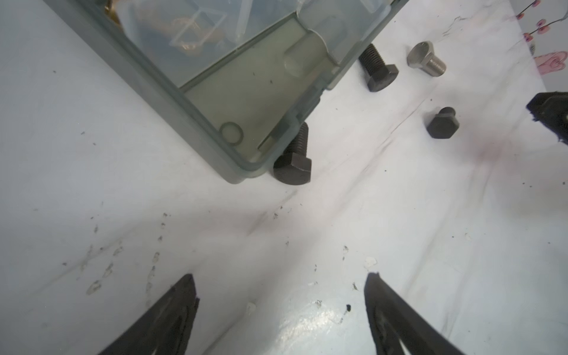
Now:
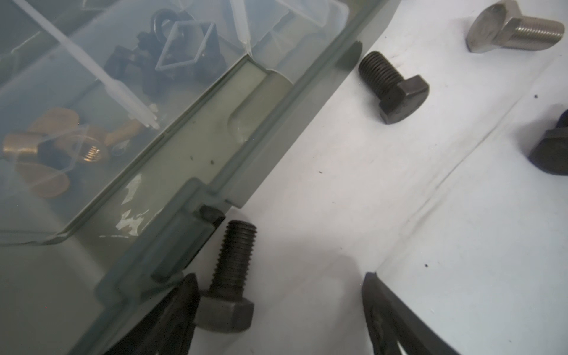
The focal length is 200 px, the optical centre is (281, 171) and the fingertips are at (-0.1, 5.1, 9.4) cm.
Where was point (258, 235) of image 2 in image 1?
[309, 132]
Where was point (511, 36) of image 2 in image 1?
[426, 63]
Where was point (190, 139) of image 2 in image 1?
[254, 60]
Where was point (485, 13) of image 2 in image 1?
[419, 45]
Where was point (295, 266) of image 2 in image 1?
[324, 160]
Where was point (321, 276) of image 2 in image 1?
[337, 168]
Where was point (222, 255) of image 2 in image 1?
[295, 137]
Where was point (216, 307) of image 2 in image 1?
[301, 157]
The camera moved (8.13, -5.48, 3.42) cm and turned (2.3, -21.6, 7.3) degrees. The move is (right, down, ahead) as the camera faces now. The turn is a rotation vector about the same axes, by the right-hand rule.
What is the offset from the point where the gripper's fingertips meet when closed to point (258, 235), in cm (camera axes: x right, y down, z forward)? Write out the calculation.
Match in image 1: (309, 132)
Lens distortion: small
With the camera's turn undone = (309, 132) rotated by (-2.3, 21.6, -7.3) degrees = (388, 127)
Disparity in x = 388 - 258 = 130 px
Pixels from centre = 388 - 281 = 107 px
Depth = (focal length * move right - pixels from centre * move ahead) / disparity = (200 * 8.13 - 107 * 3.42) / 130 = (1626 - 365.94) / 130 = 1260.06 / 130 = 9.7 cm
Right of the camera ~ -1.1 cm
Down from the camera ~ 2.9 cm
From the fingertips = (right, down, depth) - fingertips = (-1.1, 2.9, 9.7) - (-0.1, 5.1, 9.4) = (-1.0, -2.2, 0.3) cm
Would closing now pinch that exact spot? no
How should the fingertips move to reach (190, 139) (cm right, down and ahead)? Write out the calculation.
Match in image 1: (254, 60)
Lens distortion: small
With the camera's turn undone = (254, 60) rotated by (-2.3, 21.6, -7.3) degrees = (317, 69)
Disparity in x = 317 - 190 = 127 px
Pixels from centre = 317 - 281 = 36 px
Depth = (focal length * move right - pixels from centre * move ahead) / disparity = (200 * 8.13 - 36 * 3.42) / 127 = (1626 - 123.12) / 127 = 1502.88 / 127 = 11.8 cm
Right of the camera = (x - centre x) * depth / focal length = (190 - 281) * 11.8 / 200 = -5.4 cm
Down from the camera = (y - centre y) * depth / focal length = (139 - 171) * 11.8 / 200 = -1.9 cm
From the fingertips = (right, down, depth) - fingertips = (-5.4, -1.9, 11.8) - (-0.1, 5.1, 9.4) = (-5.3, -7.0, 2.4) cm
Would closing now pinch that exact spot? no
